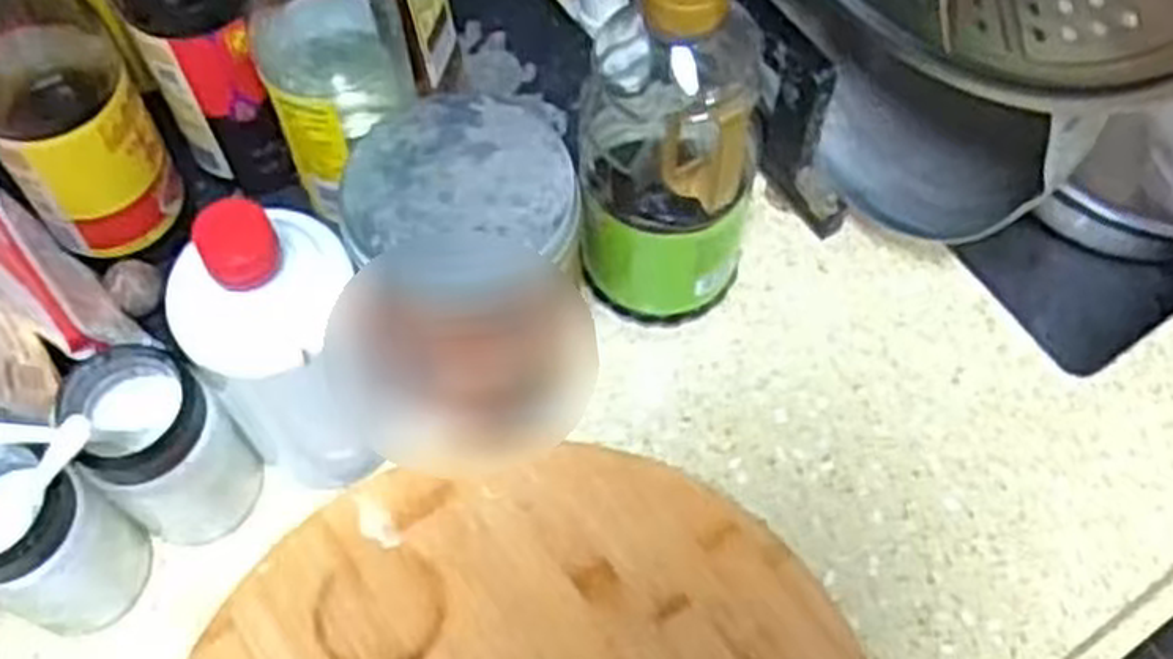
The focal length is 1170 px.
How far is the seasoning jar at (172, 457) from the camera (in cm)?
54.2
